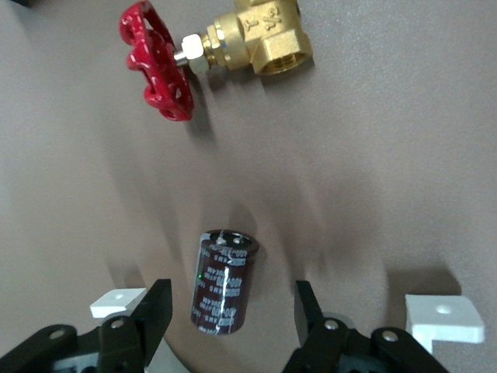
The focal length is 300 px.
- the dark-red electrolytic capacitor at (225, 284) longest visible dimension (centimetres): 5.3
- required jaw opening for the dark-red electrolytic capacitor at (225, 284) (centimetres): 2.8
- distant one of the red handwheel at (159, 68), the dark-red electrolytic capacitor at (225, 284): dark-red electrolytic capacitor
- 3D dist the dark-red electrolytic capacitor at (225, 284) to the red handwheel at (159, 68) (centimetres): 10.1
